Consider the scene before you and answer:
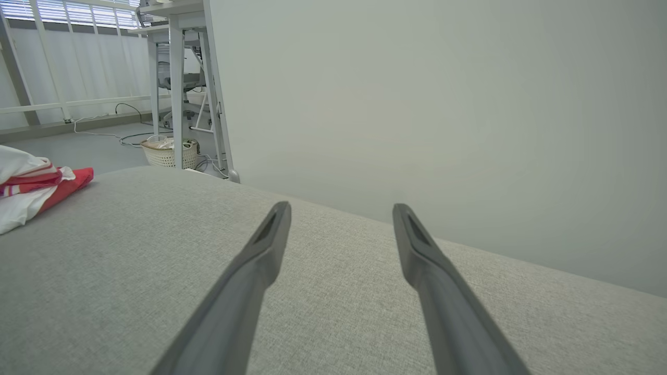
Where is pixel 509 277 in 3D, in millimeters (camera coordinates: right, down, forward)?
(180, 92, 257)

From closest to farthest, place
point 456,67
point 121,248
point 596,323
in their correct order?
point 596,323 → point 121,248 → point 456,67

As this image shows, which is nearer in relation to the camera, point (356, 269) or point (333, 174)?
point (356, 269)

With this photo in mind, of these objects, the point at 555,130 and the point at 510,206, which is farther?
the point at 510,206

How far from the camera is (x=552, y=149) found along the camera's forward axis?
0.37 meters

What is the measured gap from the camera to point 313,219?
341 mm

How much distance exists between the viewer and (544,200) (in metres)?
0.40

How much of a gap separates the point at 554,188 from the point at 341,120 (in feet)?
1.27

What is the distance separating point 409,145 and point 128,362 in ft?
1.53

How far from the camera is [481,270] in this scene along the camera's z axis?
0.871ft

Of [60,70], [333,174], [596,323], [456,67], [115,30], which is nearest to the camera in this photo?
[596,323]

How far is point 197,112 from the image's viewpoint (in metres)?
2.62

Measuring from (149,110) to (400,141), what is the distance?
10.543 ft

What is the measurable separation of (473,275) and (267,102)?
1.885 ft

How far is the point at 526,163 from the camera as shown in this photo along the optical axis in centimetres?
39.3

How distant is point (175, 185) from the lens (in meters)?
0.43

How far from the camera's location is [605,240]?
0.37m

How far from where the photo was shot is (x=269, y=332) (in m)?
0.18

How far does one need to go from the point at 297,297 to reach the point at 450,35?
425 mm

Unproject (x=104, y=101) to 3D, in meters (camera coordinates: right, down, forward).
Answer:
(-2.209, -0.830, 2.382)

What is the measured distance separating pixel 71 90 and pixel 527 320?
337.3cm

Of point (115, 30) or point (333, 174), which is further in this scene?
point (115, 30)

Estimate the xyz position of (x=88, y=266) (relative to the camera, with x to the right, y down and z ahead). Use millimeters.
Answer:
(-237, 77, 237)
